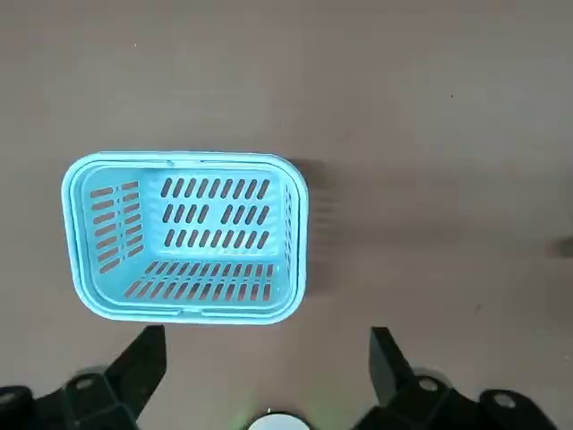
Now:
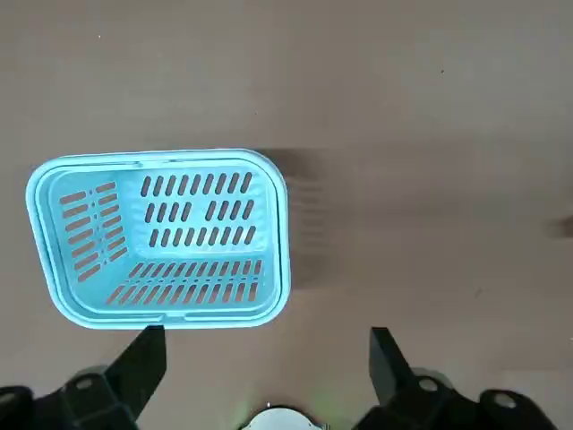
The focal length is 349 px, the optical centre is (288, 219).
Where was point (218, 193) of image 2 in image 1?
[235, 197]
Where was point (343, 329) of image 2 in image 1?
[347, 336]
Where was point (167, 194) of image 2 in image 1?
[186, 196]
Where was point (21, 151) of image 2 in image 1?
[49, 148]
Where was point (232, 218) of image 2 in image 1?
[247, 222]
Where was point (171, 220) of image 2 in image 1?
[188, 222]
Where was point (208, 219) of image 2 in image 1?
[223, 222]
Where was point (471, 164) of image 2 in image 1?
[476, 183]
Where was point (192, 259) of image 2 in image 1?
[205, 260]
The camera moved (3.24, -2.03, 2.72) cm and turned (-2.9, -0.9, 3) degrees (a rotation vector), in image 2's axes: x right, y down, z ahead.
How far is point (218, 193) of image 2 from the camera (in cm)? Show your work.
In image 1: (235, 197)
Lens distortion: small
Without the rotation = (235, 197) rotated by (2.9, 0.9, -3) degrees = (239, 182)
Disparity in x = 239 − 218 = 21 px
Pixels from centre = 239 − 288 = -49 px
Depth = (focal length × move right − pixels from centre × move ahead) ÷ disparity = (349 × 3.24 − (-49) × 2.72) ÷ 21 = (1130.76 − (-133.28)) ÷ 21 = 1264.04 ÷ 21 = 60.2 cm
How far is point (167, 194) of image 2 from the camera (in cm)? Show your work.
In image 1: (186, 196)
Lens distortion: small
Without the rotation = (186, 196) rotated by (2.9, 0.9, -3) degrees = (190, 184)
Disparity in x = 190 − 167 = 23 px
Pixels from centre = 190 − 288 = -98 px
Depth = (focal length × move right − pixels from centre × move ahead) ÷ disparity = (349 × 3.24 − (-98) × 2.72) ÷ 23 = (1130.76 − (-266.56)) ÷ 23 = 1397.32 ÷ 23 = 60.8 cm
